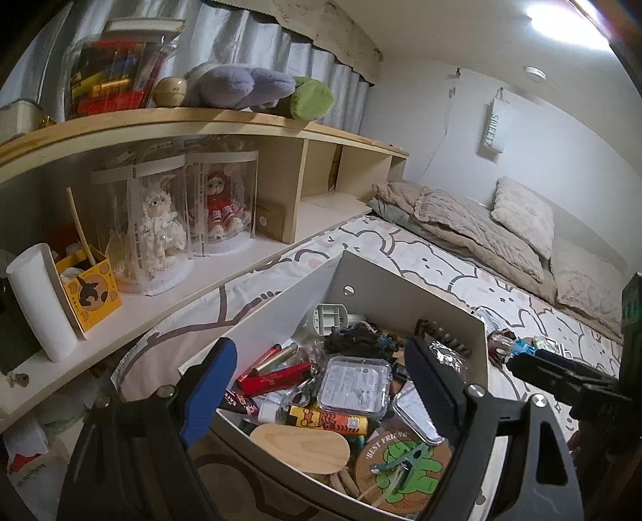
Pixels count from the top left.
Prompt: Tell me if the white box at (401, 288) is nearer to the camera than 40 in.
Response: Yes.

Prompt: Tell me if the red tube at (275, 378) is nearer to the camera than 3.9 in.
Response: No.

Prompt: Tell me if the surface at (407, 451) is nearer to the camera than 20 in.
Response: Yes.

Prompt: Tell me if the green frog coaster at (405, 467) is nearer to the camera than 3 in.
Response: No.

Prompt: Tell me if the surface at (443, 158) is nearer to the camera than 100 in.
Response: Yes.

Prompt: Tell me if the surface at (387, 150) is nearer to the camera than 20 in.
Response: No.

